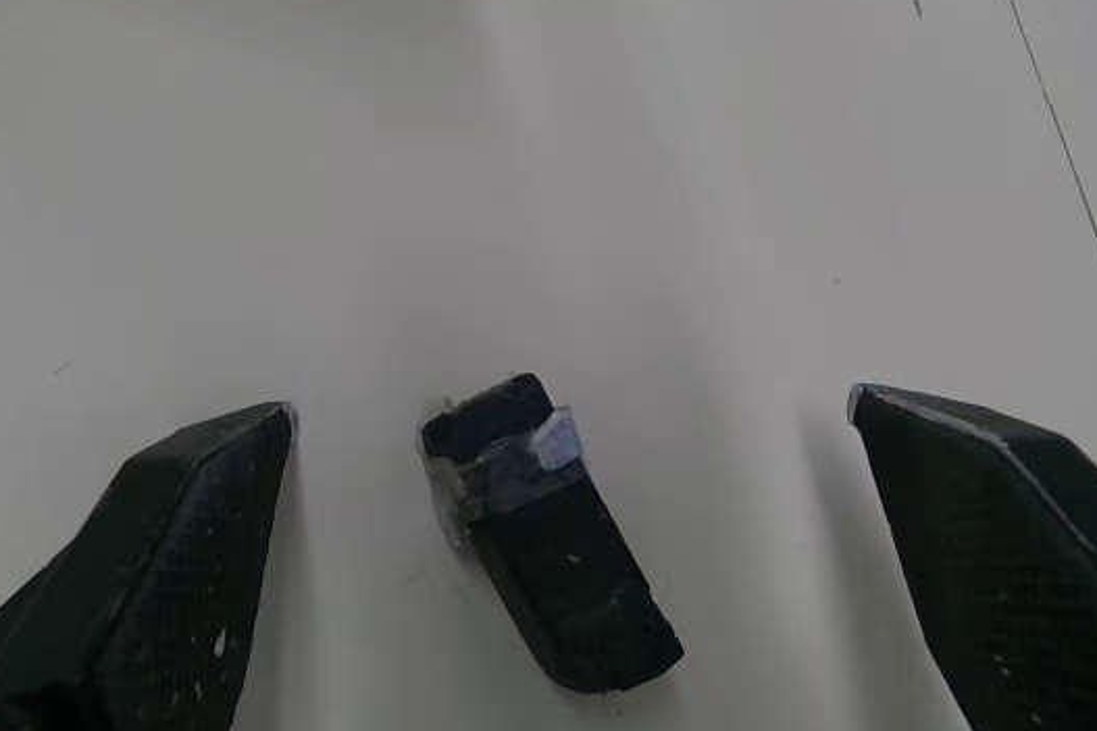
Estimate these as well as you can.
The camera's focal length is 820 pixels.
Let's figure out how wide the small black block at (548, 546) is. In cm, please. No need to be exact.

2

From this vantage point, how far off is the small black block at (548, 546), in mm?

96

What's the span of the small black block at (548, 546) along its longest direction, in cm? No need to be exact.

4

